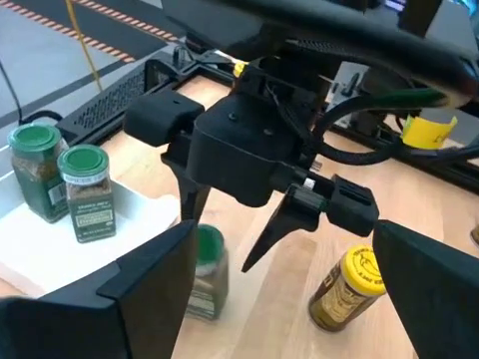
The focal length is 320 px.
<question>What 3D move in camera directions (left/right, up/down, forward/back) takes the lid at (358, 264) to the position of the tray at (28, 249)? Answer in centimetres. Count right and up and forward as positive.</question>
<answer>[-33.8, 0.5, 4.0]</answer>
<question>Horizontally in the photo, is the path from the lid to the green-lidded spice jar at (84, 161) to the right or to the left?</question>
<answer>left</answer>
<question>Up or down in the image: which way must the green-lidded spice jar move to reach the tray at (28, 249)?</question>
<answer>down</answer>
